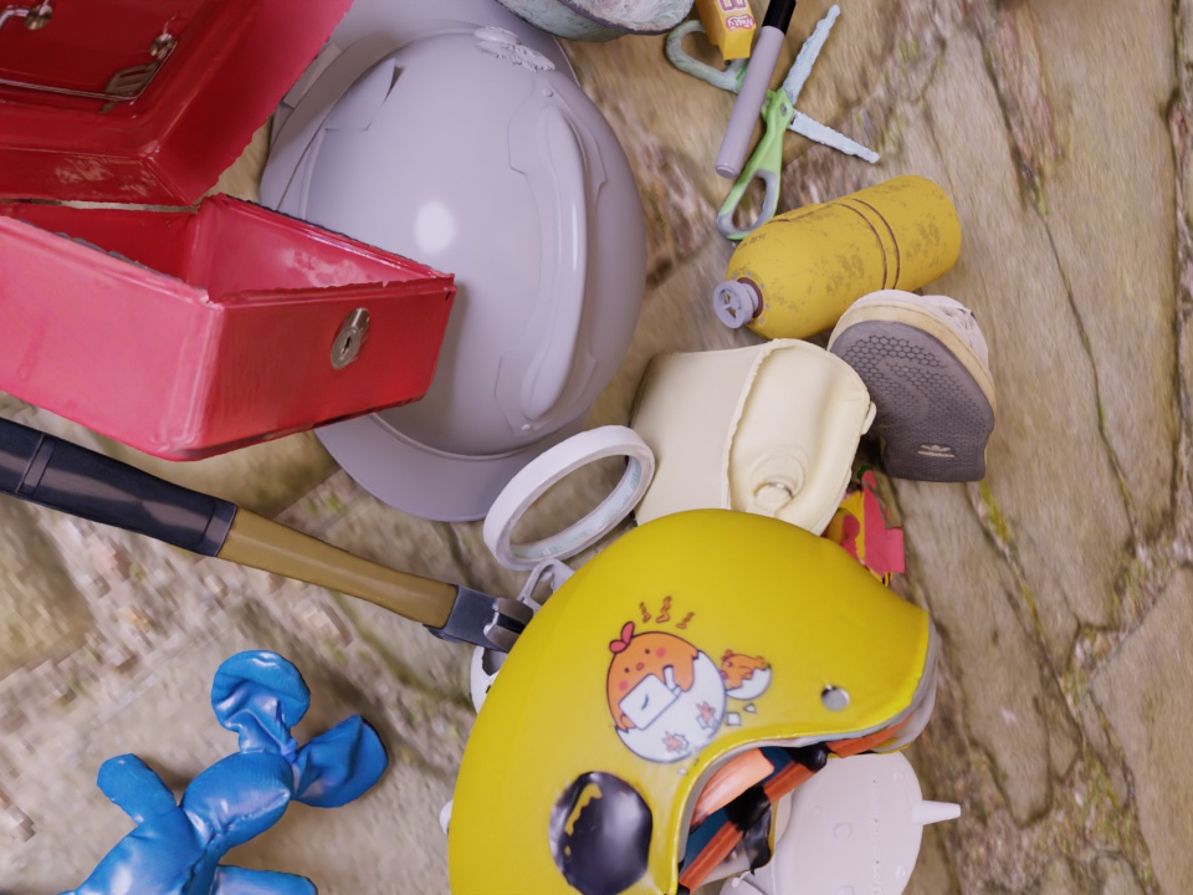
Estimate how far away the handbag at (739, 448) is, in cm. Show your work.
Opposite edges: (631, 417), (875, 417)
Physical size ≈ 12.9 cm
Size in pixels = 875 - 631 = 244 px
Focal length ≈ 1140 px
Depth = focal length × physical size / size in pixels = 1140 × 12.9 / 244 = 60.3 cm
